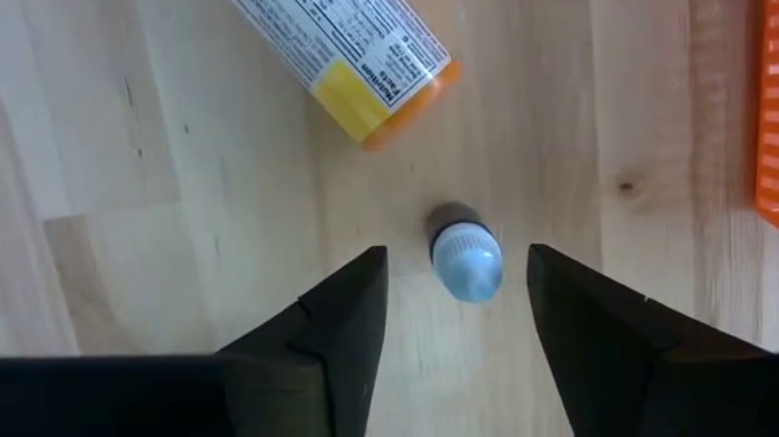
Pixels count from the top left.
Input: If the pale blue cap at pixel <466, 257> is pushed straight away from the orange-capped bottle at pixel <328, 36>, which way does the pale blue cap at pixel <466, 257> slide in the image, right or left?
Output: right
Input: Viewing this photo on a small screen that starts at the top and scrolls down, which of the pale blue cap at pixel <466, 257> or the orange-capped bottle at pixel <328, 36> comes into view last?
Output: the pale blue cap
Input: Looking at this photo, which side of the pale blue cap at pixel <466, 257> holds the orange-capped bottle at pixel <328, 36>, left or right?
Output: left
